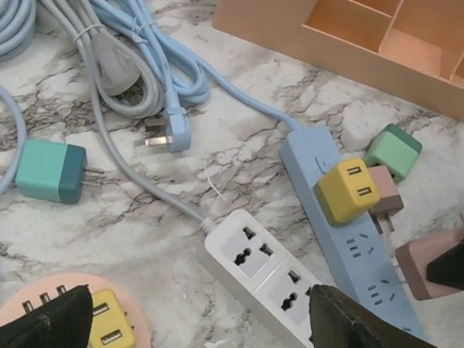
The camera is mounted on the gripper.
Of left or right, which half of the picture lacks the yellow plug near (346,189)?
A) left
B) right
A) left
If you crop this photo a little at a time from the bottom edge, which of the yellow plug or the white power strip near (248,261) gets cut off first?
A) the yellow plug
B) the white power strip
B) the white power strip
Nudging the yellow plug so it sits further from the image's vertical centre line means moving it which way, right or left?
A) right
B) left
A) right
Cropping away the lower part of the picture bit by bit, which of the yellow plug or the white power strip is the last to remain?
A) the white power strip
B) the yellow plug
B) the yellow plug
